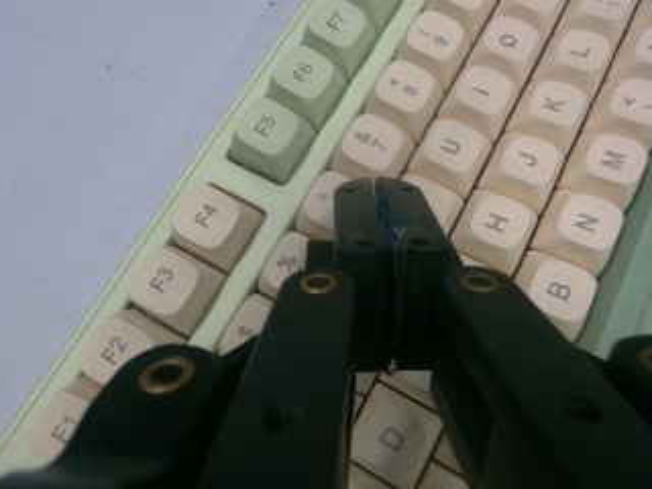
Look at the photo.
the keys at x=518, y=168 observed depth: 110 millimetres
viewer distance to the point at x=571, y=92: 114 millimetres
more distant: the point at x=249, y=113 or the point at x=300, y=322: the point at x=249, y=113
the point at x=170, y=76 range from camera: 181 millimetres
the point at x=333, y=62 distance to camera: 126 millimetres
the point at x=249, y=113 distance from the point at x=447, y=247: 67 millimetres
